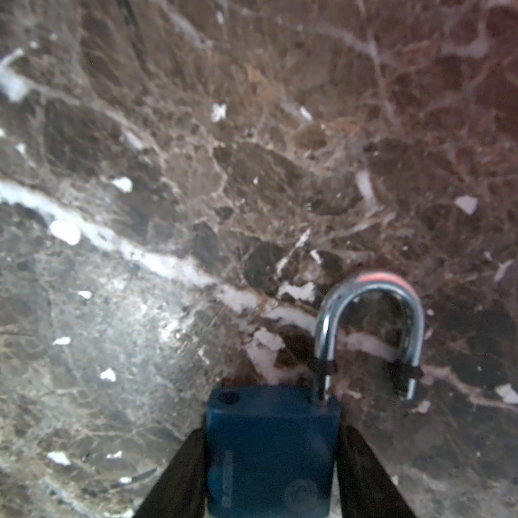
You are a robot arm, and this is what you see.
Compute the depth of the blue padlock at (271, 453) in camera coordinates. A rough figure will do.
~0.08 metres

